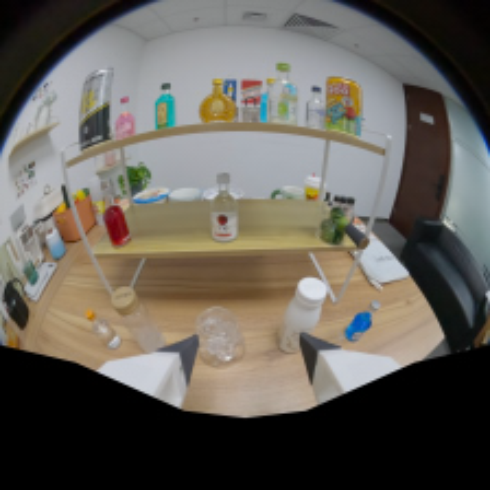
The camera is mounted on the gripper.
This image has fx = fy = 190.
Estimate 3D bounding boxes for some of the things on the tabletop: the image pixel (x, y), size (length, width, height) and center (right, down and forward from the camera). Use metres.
1. white bottle: [302, 311]; [0.045, 0.043, 0.150]; [0.080, 0.121, 0.259] m
2. clear glass cup: [222, 342]; [0.078, 0.070, 0.068]; [-0.038, 0.154, 0.279] m
3. small blue bottle: [359, 324]; [0.037, 0.030, 0.102]; [0.212, 0.141, 0.277] m

